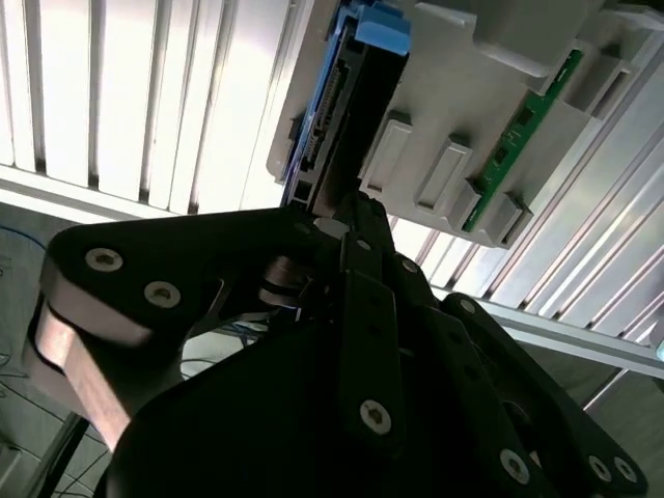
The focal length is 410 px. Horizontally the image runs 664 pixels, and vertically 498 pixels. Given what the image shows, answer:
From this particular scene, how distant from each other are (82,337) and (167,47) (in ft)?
0.845

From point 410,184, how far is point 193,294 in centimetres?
25.9

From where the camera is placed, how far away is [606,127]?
29.8 centimetres

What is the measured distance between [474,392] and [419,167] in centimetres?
24.8

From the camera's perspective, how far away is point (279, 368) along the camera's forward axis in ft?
0.245

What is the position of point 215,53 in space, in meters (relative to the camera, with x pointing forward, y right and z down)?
(0.273, -0.078, -0.129)

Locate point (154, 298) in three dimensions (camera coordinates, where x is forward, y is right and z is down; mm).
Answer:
(72, -31, 9)

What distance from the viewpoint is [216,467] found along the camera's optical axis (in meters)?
0.055

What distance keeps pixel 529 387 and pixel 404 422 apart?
4.8cm

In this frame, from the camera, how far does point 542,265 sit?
1.208 ft

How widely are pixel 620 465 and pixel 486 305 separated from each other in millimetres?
325

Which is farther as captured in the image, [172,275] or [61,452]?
[61,452]

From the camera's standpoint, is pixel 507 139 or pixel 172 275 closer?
pixel 172 275

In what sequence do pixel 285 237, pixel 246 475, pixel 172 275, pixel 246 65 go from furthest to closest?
pixel 246 65, pixel 285 237, pixel 172 275, pixel 246 475

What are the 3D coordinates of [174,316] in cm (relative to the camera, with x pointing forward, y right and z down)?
(7.1, -2.7, 1.2)

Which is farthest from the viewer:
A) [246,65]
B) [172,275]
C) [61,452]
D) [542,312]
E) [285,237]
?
[61,452]

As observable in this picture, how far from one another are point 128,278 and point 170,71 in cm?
25.3

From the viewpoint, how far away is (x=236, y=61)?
0.907 feet

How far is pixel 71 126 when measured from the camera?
0.987 feet

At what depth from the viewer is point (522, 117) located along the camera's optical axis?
0.904 ft

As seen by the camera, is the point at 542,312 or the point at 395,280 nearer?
the point at 395,280

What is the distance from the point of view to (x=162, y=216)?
35.4 cm

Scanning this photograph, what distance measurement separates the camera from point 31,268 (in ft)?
4.615
